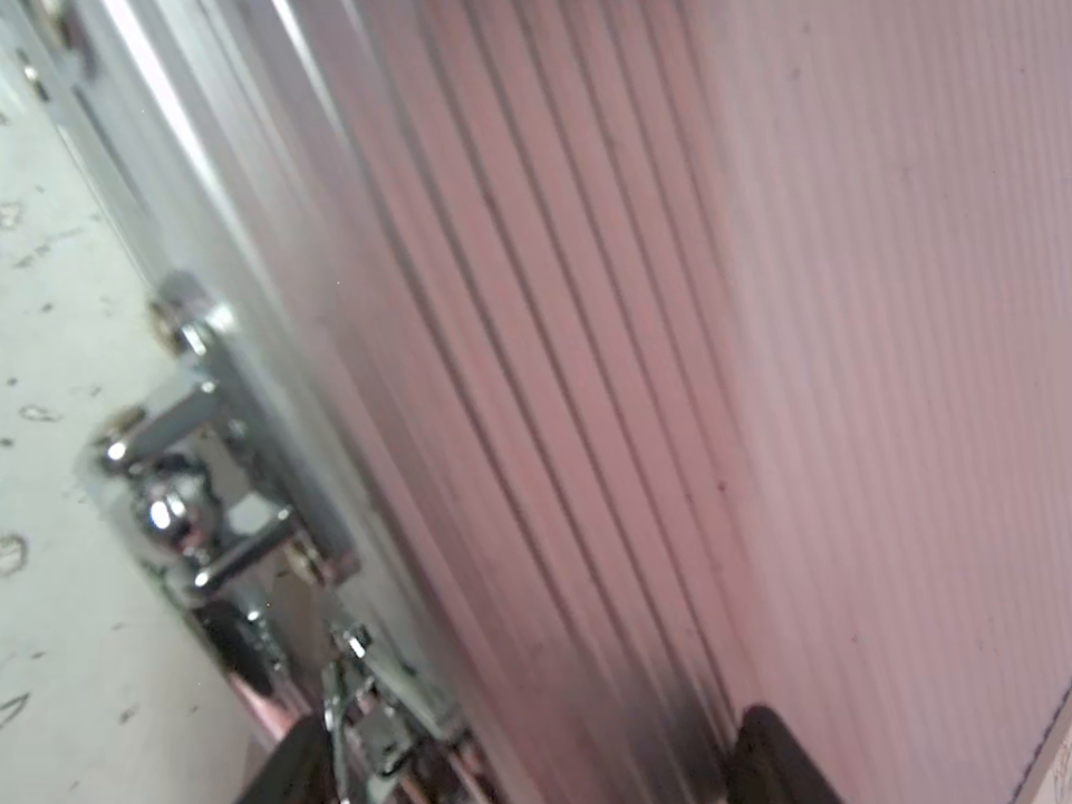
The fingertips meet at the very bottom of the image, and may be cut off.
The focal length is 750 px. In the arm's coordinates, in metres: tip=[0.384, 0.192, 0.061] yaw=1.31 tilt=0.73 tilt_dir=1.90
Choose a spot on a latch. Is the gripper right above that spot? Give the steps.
Latch: at (397, 749)
Spot straight below the gripper: (537, 759)
Gap right in the image ~ -0.017 m
Gap up in the image ~ 0.004 m
Image right, in the arm's axes = (cos(yaw), sin(yaw)) = (cos(1.31), sin(1.31)) = (0.258, 0.966)
Image up, in the arm's axes = (-sin(yaw), cos(yaw)) = (-0.966, 0.258)
Move = gap right * image right + gap up * image up = -0.017 * (0.258, 0.966) + 0.004 * (-0.966, 0.258) = (-0.008, -0.015) m
New position = tip + move = (0.384, 0.192) + (-0.008, -0.015) = (0.376, 0.177) m
Distance to move = sqrt((-0.008)**2 + (-0.015)**2) = 0.017 m
Lined up (within 0.02 m)? 0.017 < 0.02, so yes
